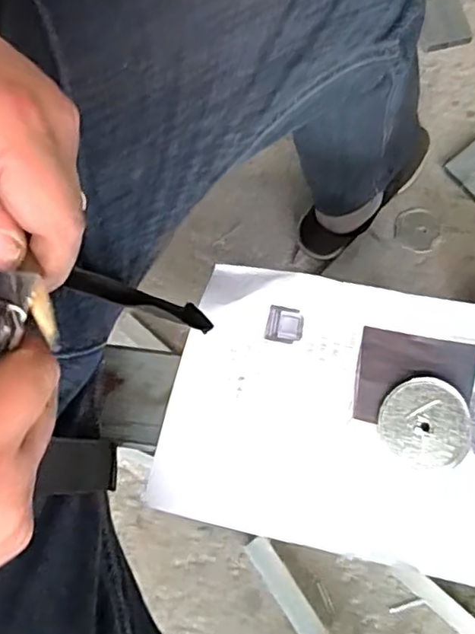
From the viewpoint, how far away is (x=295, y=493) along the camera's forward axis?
0.452 meters

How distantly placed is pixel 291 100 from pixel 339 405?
24.1cm

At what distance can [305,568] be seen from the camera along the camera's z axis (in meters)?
0.759

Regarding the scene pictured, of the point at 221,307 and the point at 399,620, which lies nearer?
the point at 221,307

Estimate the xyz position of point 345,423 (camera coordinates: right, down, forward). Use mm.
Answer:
(88, 83, 461)

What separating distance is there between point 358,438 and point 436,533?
8.9cm

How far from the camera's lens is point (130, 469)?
81.0cm

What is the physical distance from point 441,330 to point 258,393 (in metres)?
0.160

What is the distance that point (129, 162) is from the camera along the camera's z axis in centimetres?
38.6

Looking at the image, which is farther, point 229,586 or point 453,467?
point 229,586

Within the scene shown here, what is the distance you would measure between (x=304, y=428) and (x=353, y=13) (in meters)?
0.319

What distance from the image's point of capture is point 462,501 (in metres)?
0.437

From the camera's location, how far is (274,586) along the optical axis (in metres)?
0.757

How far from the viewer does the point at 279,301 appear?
49.6 cm

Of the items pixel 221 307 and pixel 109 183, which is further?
pixel 221 307

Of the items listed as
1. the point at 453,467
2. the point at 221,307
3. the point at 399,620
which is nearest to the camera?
the point at 453,467

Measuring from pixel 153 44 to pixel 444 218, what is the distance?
1.968ft

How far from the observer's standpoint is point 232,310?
19.59 inches

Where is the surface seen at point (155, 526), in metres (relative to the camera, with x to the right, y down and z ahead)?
(-0.102, 0.269, 0.799)

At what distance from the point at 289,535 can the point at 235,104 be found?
317 mm

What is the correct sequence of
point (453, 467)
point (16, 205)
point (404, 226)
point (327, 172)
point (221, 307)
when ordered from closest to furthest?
1. point (16, 205)
2. point (453, 467)
3. point (221, 307)
4. point (327, 172)
5. point (404, 226)

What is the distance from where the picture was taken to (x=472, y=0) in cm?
94.0

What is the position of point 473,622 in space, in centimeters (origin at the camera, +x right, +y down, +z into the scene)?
(29.1, 37.1, 71.0)
